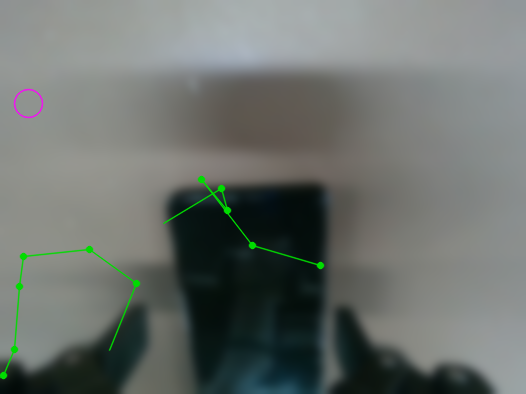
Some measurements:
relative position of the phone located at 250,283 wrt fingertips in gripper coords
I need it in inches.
0.1 inches to the right, then 0.8 inches up, then 0.4 inches back.
